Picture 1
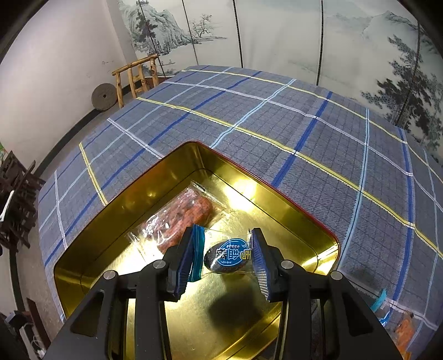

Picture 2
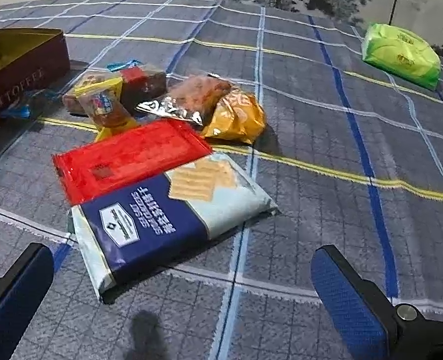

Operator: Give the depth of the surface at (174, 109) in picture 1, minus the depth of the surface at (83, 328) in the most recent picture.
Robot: 18 centimetres.
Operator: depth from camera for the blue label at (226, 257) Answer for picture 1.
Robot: 10 centimetres.
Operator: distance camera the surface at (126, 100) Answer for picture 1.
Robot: 215 centimetres.
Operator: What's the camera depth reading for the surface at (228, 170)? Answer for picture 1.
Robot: 16 centimetres.
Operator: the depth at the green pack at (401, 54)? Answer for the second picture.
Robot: 39 centimetres.
